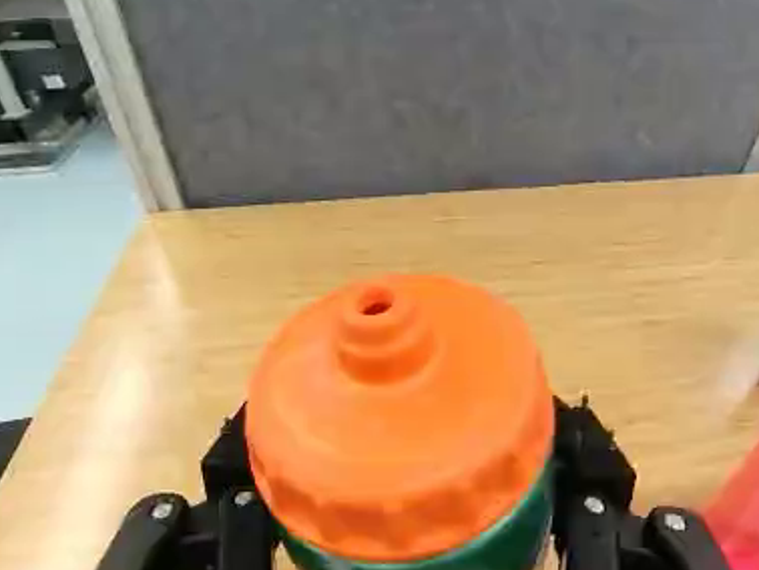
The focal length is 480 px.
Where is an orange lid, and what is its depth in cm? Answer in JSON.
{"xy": [402, 420], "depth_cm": 9.0}
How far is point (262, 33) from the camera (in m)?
0.520
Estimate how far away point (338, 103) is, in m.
0.581
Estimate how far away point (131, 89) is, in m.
0.515
